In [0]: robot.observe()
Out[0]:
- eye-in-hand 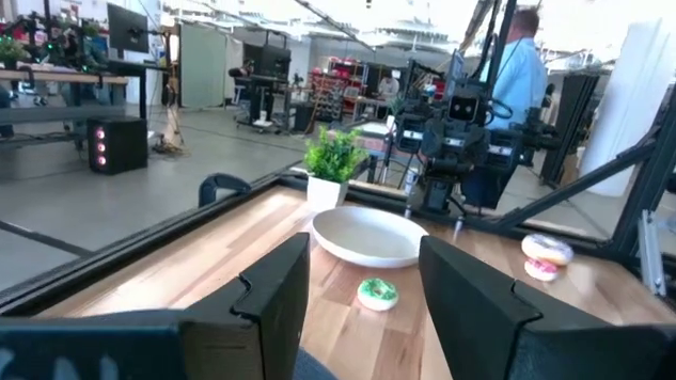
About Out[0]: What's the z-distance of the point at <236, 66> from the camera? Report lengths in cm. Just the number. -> 540
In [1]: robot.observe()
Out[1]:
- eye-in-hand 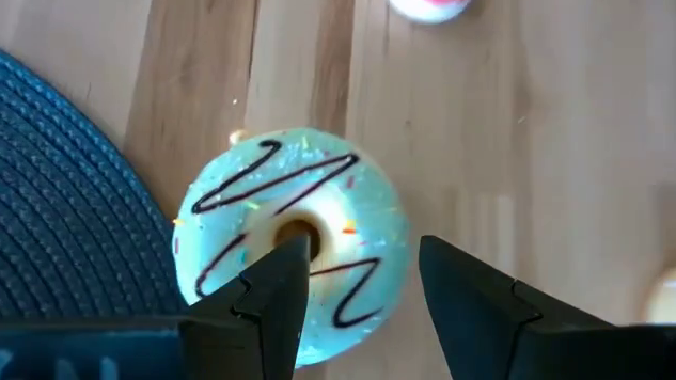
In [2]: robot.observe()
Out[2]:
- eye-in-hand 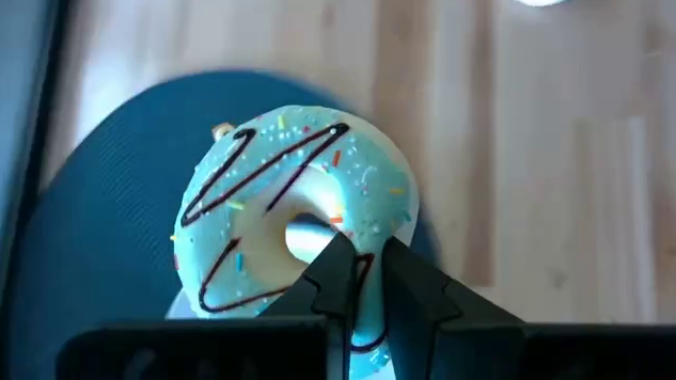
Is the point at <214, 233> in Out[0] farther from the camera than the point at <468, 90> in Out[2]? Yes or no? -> Yes
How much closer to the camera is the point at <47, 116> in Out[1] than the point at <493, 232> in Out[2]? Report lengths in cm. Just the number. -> 10
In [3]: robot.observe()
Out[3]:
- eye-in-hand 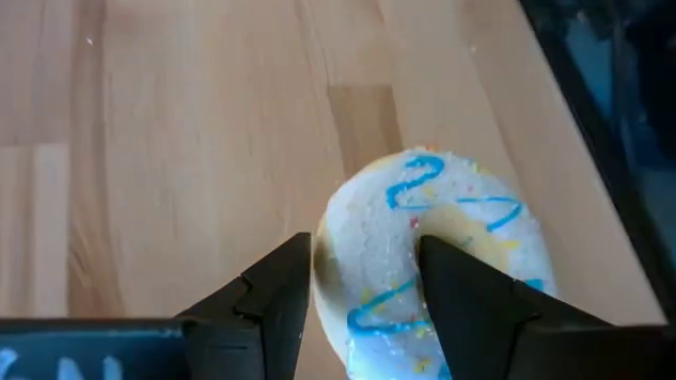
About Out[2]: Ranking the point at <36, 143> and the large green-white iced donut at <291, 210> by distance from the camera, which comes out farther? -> point at <36, 143>
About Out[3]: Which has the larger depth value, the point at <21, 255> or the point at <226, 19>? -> point at <226, 19>
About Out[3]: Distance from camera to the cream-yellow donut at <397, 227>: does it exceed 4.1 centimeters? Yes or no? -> Yes
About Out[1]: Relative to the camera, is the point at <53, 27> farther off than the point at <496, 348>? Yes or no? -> Yes
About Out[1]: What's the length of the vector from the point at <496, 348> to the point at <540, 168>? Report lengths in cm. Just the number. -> 15
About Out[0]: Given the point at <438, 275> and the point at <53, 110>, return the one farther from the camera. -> point at <53, 110>
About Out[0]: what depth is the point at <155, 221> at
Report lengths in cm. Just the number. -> 253
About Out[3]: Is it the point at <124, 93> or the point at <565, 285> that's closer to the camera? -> point at <124, 93>
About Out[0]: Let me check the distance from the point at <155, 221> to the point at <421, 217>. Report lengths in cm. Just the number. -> 234
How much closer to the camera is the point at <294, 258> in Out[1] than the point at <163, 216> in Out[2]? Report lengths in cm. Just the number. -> 21
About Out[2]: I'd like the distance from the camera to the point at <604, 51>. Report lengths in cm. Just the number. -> 23
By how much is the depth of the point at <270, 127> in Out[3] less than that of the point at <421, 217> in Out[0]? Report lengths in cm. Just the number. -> 60
